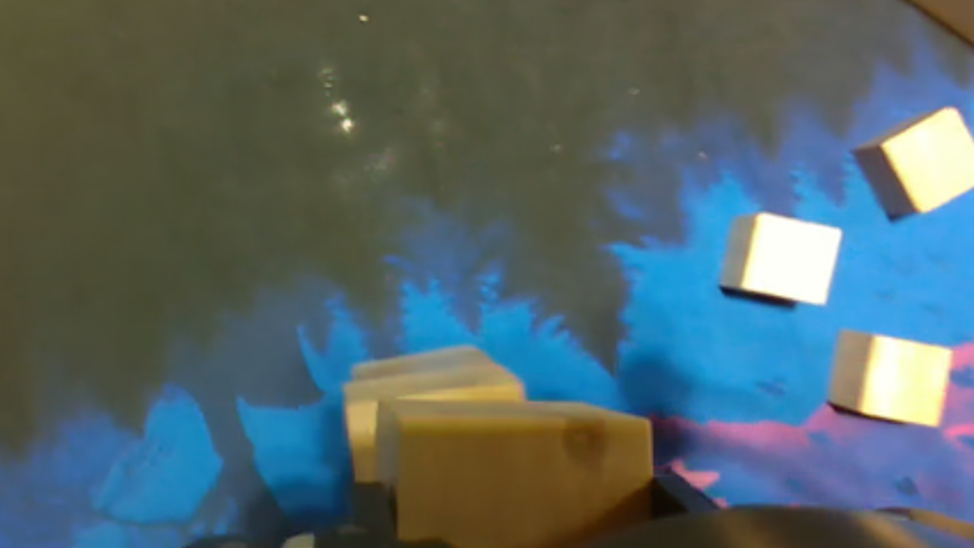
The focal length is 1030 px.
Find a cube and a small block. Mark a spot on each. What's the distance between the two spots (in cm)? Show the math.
Cube: at (778, 267), depth ≈ 39.2 cm
Small block: at (890, 372), depth ≈ 39.3 cm
Offset in the image plane ≈ 5.9 cm
Depth offset = 39.3 − 39.2 = 0.1 cm
Distance = √(offset in the image plane² + depth offset²) = √(5.9² + 0.1²) = 5.9 cm
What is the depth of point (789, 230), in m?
0.392
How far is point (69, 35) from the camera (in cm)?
42.6
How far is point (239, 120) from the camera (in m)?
0.424
